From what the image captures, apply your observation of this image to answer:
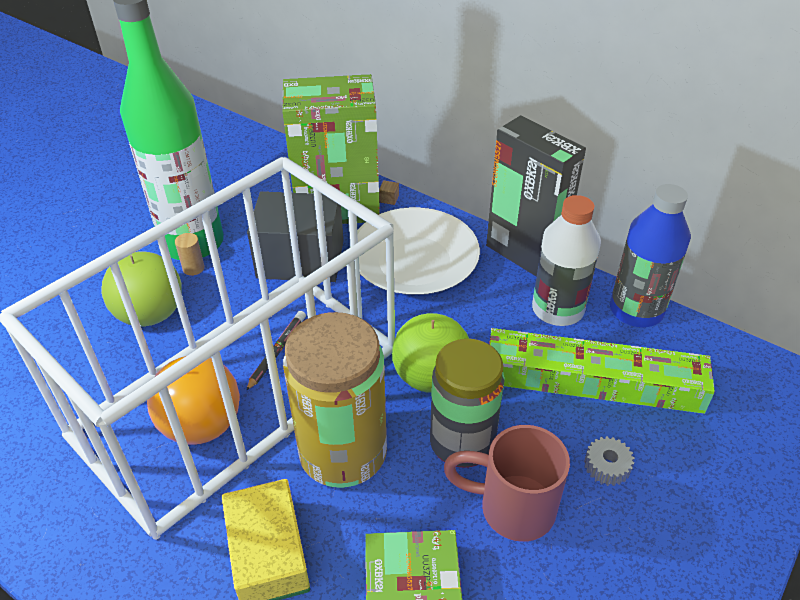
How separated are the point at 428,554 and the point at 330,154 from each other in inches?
18.30

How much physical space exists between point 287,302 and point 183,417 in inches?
6.02

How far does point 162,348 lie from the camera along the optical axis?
82.9 cm

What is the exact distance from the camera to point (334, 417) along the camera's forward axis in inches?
24.75

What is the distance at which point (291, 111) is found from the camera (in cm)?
85.0

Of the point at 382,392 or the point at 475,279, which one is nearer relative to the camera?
the point at 382,392

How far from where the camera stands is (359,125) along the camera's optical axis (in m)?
0.870

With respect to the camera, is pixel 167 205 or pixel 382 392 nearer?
pixel 382 392

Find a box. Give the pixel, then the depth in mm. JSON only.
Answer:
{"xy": [334, 135], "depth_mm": 876}

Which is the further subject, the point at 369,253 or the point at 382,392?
the point at 369,253

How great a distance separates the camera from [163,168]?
830 mm

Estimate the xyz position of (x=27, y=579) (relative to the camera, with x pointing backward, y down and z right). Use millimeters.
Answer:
(-652, 233, -310)

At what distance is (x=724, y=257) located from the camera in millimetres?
1171

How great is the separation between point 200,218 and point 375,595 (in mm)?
476

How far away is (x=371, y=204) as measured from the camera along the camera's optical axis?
951mm

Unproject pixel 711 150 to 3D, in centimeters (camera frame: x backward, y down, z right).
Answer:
(-108.1, -20.6, 43.0)

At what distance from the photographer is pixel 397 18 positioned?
4.158 feet

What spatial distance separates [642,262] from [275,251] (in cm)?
39.1
